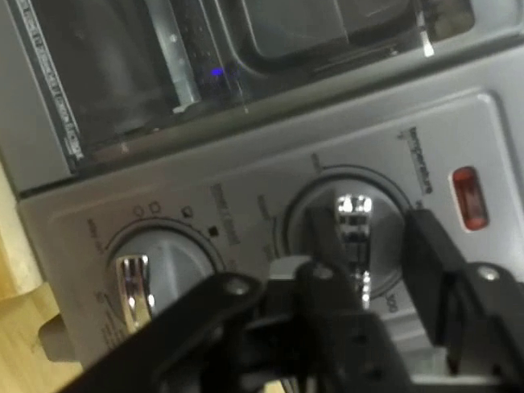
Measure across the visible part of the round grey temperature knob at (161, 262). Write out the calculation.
Actual span ≈ 2.7 cm
Opposite edges: (118, 294), (193, 239)
Span in pixels = √((193 − 118)² + (294 − 239)²) = 93 px
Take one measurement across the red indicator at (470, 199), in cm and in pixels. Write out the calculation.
Actual span ≈ 1.9 cm
Opposite edges: (461, 167), (479, 228)
Span in pixels = √((479 − 461)² + (228 − 167)²) = 64 px
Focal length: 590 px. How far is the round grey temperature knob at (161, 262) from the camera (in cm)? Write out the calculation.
Depth = focal length × actual span / span in pixels = 590 × 2.7 / 93 = 17.1 cm
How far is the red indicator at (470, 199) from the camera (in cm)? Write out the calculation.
Depth = focal length × actual span / span in pixels = 590 × 1.9 / 64 = 17.5 cm
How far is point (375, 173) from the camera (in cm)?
17.4
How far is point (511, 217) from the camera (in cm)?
17.6
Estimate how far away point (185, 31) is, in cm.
30.3
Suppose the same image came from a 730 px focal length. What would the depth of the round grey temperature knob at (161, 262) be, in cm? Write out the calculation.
Depth = focal length × actual span / span in pixels = 730 × 2.7 / 93 = 21.2 cm
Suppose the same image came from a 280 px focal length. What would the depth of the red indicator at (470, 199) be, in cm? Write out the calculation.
Depth = focal length × actual span / span in pixels = 280 × 1.9 / 64 = 8.3 cm
